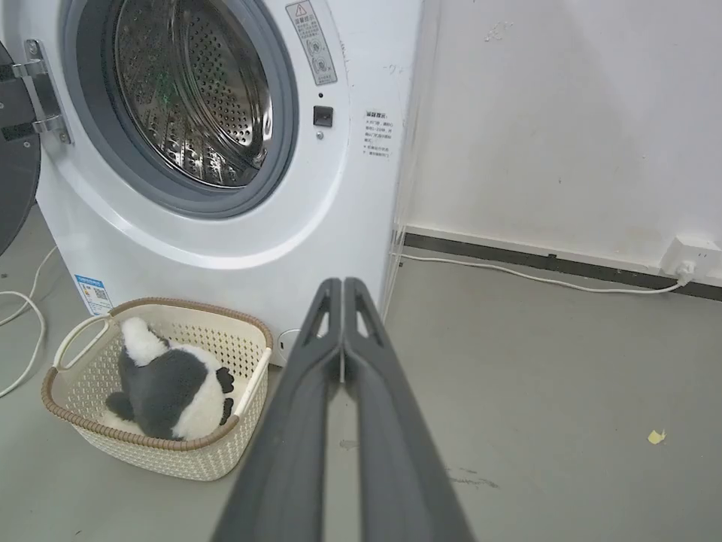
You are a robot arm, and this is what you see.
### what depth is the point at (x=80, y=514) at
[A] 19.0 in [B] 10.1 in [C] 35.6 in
A

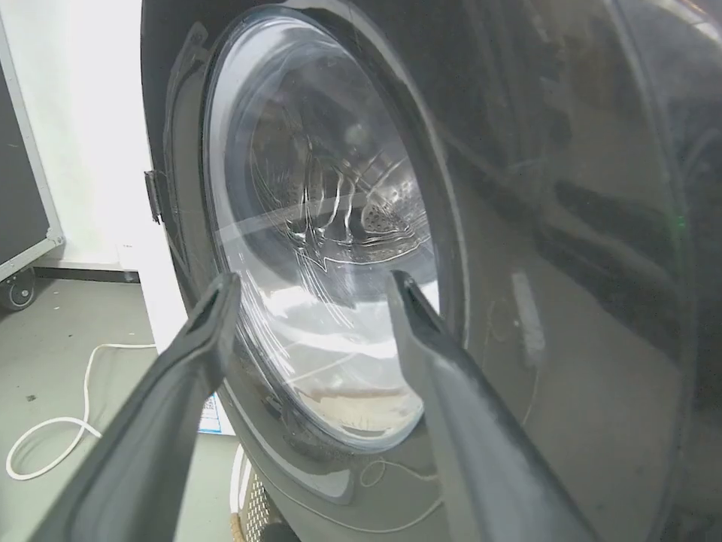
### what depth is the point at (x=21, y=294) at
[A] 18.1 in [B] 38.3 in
B

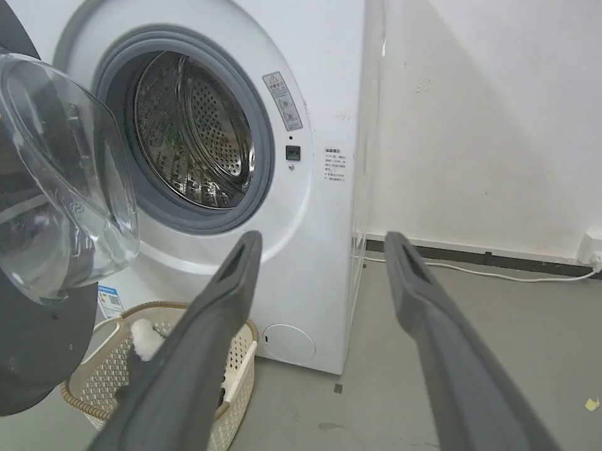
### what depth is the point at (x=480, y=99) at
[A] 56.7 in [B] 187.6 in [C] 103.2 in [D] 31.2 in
D

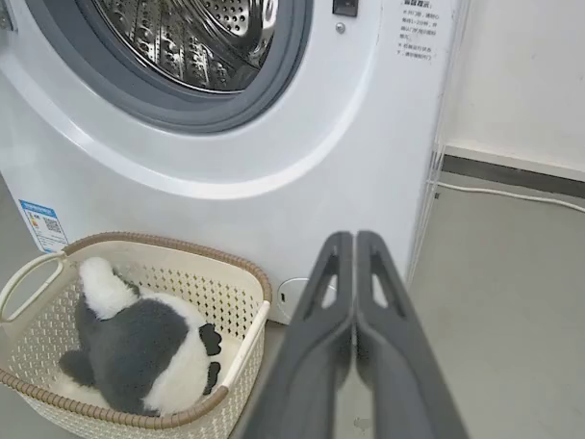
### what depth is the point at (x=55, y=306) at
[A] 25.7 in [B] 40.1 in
A

